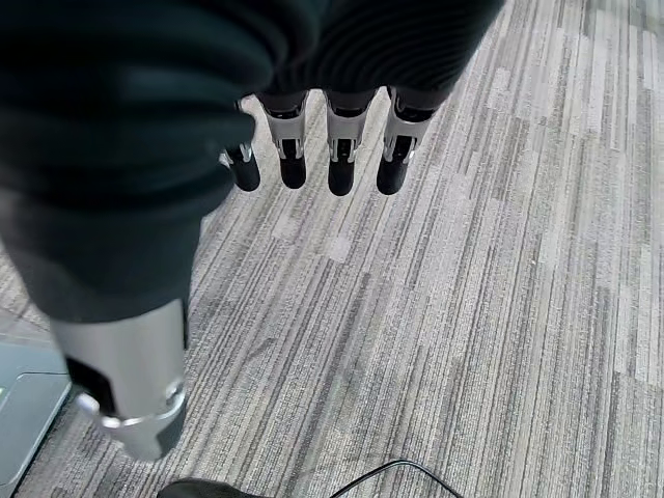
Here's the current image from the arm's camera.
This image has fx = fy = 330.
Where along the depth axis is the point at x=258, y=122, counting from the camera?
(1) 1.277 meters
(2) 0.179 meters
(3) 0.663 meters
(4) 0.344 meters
(3)
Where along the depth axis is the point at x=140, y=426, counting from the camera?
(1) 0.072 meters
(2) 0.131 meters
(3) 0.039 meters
(1)
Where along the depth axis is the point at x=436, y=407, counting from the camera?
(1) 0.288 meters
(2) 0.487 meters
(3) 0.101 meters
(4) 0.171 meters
(2)
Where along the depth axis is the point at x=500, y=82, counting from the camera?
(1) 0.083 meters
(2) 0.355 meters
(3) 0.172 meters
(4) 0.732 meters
(4)
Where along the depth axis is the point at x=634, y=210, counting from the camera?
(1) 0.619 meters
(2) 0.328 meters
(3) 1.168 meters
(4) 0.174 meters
(1)
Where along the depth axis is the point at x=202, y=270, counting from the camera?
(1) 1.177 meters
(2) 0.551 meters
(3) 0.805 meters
(2)
